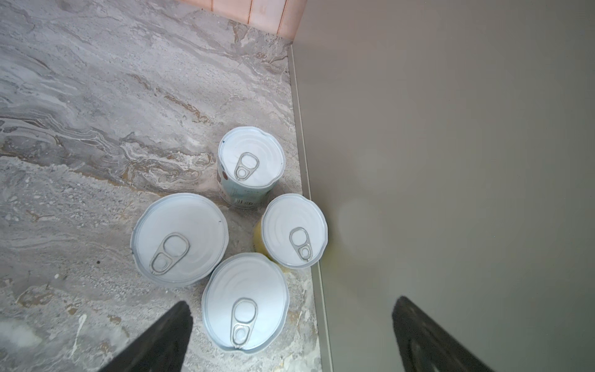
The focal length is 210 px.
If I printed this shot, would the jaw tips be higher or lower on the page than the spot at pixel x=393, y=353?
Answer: Higher
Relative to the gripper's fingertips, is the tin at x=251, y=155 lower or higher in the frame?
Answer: Higher
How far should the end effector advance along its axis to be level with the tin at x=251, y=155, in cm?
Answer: 16.4
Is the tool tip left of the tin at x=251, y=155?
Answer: No
